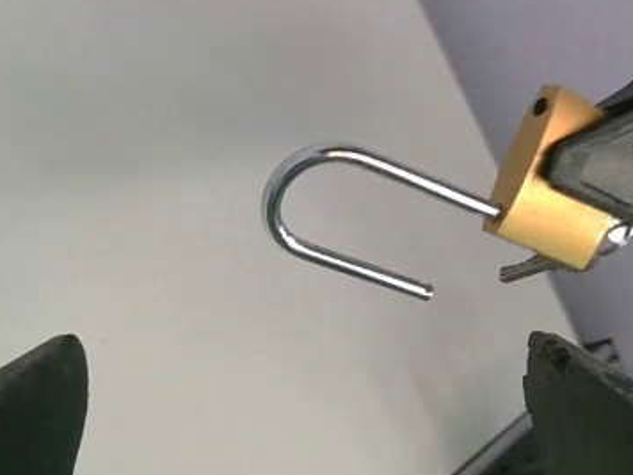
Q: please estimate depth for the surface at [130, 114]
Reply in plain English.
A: The surface at [130, 114] lies at roughly 18.9 inches from the camera.
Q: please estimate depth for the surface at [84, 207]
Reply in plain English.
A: The surface at [84, 207] lies at roughly 16.9 inches from the camera.
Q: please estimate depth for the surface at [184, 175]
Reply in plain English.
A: The surface at [184, 175] lies at roughly 19.3 inches from the camera.
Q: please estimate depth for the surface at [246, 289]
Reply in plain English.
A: The surface at [246, 289] lies at roughly 19.3 inches from the camera.
